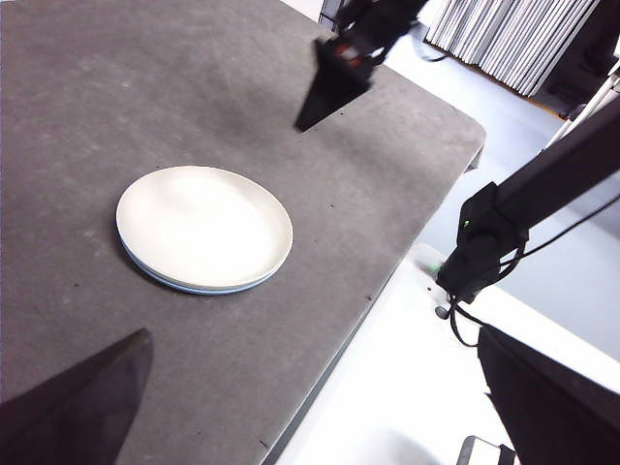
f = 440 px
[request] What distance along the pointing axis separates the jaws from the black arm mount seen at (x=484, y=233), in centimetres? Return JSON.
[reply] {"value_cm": 38.7}
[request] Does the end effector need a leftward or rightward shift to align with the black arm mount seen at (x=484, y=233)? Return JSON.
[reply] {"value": "right"}
